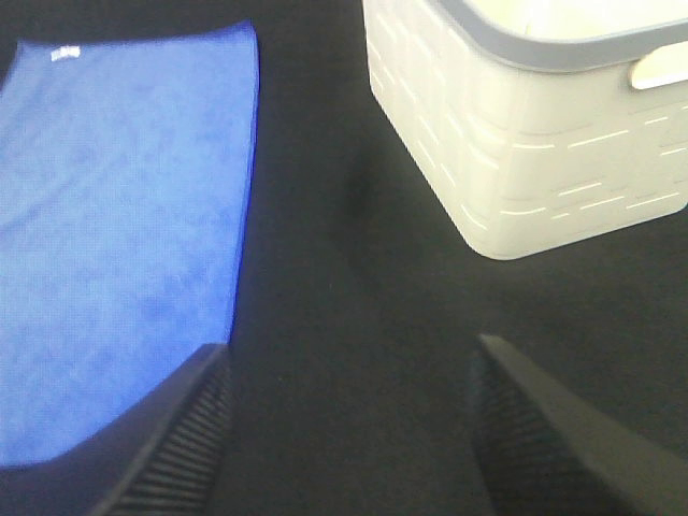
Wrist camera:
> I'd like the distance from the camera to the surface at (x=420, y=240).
404mm
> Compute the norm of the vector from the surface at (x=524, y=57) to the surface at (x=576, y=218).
141mm
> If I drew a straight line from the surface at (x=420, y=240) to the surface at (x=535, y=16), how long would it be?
254mm
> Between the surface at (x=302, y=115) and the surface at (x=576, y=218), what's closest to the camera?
The surface at (x=576, y=218)
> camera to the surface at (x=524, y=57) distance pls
260mm
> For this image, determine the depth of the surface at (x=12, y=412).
323mm
